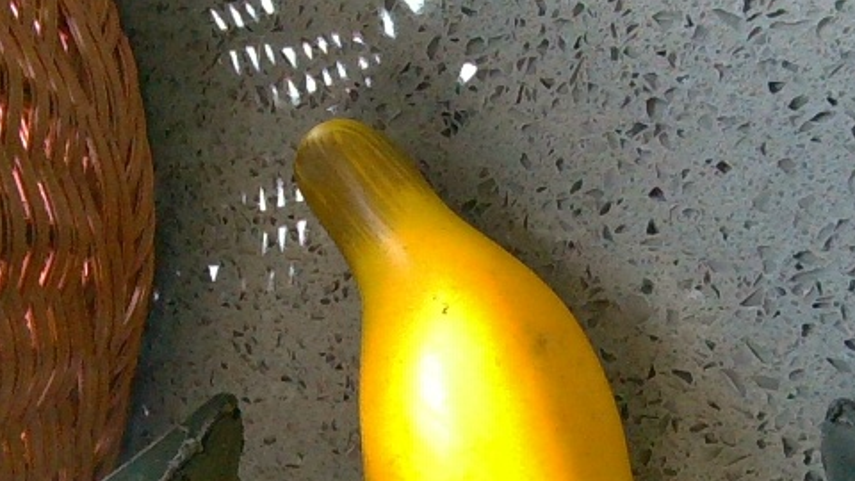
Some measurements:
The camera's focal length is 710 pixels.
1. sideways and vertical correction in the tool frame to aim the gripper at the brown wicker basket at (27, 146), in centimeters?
left 8.2 cm and up 2.8 cm
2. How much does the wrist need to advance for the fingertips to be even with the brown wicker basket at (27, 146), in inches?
around 1.4 in
